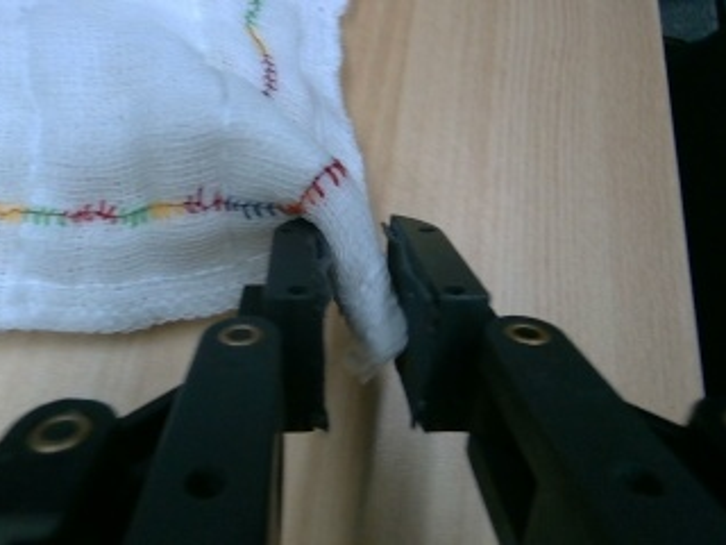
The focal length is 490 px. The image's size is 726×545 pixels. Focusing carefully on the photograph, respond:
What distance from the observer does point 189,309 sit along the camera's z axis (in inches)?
4.18

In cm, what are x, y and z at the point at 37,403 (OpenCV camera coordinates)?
(-7.7, 3.1, 10.9)

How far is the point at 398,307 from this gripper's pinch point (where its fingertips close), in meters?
0.014

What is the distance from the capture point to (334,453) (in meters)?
0.114

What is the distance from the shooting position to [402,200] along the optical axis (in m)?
0.139

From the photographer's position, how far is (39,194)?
0.102m

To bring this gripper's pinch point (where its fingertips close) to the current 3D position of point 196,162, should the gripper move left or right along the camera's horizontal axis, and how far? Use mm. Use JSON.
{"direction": "left", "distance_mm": 36}

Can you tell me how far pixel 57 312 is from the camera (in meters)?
0.101

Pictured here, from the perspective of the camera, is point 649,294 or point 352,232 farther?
point 649,294

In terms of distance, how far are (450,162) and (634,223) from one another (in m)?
0.054

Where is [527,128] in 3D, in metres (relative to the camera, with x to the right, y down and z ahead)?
(0.049, -0.043, 0.153)

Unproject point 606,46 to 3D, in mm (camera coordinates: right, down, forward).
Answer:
(80, -74, 168)

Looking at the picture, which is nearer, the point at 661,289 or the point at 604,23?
the point at 661,289

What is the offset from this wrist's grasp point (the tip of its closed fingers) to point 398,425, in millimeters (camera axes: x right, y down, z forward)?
(8, 34, 6)

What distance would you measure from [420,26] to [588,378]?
0.135m

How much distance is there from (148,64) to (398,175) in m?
0.071

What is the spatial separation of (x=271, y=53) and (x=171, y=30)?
0.085ft

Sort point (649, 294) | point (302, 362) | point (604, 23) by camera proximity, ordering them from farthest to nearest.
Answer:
point (604, 23), point (649, 294), point (302, 362)

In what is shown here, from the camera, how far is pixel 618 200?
14.7cm

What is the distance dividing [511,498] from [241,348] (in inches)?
1.71

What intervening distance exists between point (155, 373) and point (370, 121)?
0.306 feet

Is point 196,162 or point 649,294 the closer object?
point 196,162

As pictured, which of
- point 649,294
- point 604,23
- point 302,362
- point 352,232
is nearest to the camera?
point 302,362

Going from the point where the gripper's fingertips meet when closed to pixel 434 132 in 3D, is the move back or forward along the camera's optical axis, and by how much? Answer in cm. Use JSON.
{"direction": "forward", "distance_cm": 3.7}

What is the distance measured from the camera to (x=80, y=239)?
0.338ft

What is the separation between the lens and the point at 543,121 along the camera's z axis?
15.5cm

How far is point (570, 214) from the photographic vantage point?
0.144 meters
